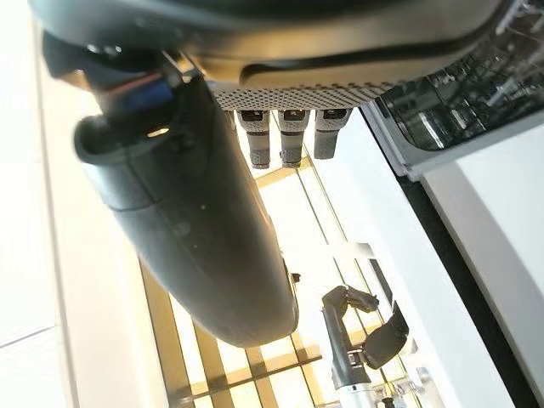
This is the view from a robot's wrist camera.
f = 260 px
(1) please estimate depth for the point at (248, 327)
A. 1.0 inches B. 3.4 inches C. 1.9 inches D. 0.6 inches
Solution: B
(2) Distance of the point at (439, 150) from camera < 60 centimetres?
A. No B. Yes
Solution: B
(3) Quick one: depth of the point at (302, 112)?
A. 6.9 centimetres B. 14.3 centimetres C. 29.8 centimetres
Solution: B
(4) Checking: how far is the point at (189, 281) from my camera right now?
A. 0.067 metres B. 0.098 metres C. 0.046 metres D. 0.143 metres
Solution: A
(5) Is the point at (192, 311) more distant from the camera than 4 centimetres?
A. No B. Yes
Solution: B
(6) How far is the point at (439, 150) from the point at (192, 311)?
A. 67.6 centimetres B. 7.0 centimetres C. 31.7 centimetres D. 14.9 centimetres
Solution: C
